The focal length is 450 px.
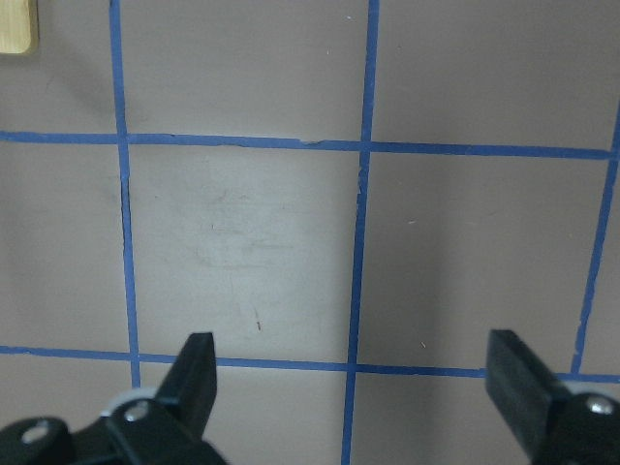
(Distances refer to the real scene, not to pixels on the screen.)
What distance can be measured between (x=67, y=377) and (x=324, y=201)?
353mm

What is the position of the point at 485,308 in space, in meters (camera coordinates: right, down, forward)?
(0.176, 0.081, 0.474)

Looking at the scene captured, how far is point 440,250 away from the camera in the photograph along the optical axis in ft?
1.515

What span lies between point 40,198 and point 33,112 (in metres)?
0.085

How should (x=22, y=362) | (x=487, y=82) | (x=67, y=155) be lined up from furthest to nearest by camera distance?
(x=22, y=362) > (x=67, y=155) > (x=487, y=82)

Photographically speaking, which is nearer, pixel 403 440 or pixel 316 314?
pixel 316 314

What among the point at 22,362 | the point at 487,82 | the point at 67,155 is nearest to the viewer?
the point at 487,82

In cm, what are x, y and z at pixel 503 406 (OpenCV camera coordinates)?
(5.4, 5.1, 13.2)

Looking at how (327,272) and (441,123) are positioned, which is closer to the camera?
(441,123)

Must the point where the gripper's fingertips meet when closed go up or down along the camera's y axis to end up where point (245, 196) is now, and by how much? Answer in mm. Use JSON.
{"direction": "up", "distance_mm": 74}

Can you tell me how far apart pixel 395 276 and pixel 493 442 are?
8.98 inches

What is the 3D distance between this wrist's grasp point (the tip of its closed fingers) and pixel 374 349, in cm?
34.5

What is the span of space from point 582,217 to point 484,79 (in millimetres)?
169

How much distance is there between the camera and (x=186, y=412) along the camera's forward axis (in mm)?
114

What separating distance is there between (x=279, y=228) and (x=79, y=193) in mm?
206

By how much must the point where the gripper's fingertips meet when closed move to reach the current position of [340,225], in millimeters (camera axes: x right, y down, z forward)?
(12, -44, 300)

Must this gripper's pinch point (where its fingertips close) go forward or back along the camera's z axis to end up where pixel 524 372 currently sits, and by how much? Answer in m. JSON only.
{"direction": "back", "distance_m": 0.041}

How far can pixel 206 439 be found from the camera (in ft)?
1.706

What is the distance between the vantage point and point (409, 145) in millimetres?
439

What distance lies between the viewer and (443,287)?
18.52 inches

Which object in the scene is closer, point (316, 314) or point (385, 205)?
point (385, 205)

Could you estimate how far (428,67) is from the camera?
42.3 centimetres

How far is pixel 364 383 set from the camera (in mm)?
498

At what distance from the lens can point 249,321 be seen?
487 mm

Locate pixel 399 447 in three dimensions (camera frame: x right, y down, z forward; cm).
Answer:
(9.3, 24.6, 51.5)

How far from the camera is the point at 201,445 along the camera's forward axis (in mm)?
81

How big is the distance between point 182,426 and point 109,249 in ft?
1.371
